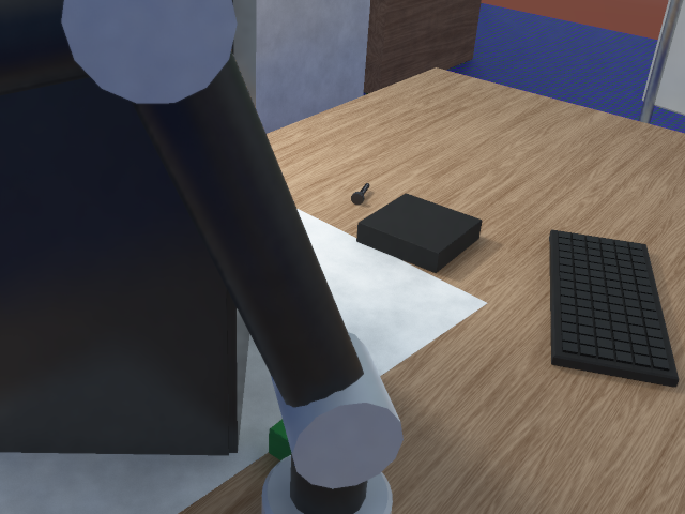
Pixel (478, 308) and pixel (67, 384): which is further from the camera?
Pixel (478, 308).
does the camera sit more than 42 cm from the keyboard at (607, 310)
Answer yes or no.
Yes.
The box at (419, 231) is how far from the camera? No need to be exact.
102 cm.
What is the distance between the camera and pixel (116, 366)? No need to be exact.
64 cm.
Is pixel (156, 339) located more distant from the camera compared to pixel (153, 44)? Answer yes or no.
Yes.
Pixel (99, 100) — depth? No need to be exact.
52 cm.
